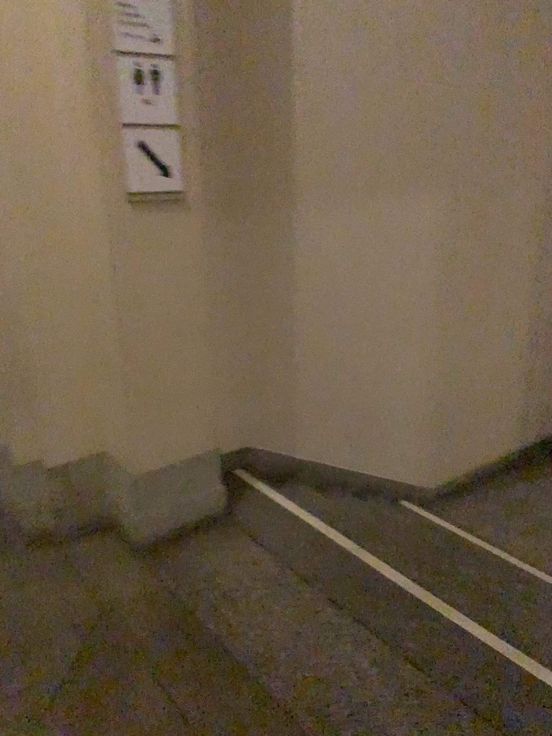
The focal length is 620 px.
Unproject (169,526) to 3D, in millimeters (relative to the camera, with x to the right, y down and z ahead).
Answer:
(-445, 664, 2553)

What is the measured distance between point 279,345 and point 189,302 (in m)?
0.89

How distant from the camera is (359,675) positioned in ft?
6.10

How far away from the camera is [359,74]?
307 cm

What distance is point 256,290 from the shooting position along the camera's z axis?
3.01 meters

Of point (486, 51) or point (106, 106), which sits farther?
point (486, 51)

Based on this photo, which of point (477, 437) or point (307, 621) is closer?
point (307, 621)

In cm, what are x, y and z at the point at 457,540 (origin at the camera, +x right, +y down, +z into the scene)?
(96, 94, 330)

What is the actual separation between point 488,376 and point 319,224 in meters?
1.99

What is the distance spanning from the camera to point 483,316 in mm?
4199

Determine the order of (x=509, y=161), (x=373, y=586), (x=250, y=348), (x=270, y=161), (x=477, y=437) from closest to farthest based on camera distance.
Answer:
(x=373, y=586) → (x=270, y=161) → (x=250, y=348) → (x=509, y=161) → (x=477, y=437)

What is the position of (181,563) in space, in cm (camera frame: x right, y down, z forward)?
(-37, 77, 240)

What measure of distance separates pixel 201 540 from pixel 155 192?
1386mm

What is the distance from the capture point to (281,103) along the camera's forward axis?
112 inches

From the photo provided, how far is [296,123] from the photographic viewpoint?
9.55 ft

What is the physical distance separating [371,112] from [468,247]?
1.18 meters

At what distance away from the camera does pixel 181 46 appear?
6.88 ft

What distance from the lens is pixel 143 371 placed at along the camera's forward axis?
7.60 feet

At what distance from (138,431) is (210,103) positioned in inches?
55.4

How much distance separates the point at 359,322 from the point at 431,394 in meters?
0.89

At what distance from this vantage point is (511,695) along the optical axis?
1.78 metres

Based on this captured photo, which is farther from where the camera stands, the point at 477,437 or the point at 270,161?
the point at 477,437

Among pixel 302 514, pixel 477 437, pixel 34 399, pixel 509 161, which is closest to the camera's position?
pixel 34 399
